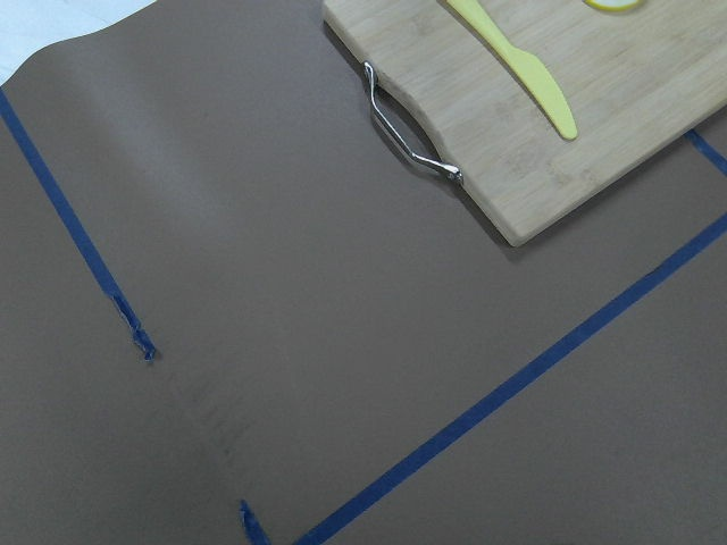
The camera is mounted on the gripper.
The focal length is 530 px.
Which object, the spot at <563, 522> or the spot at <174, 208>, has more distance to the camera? the spot at <174, 208>
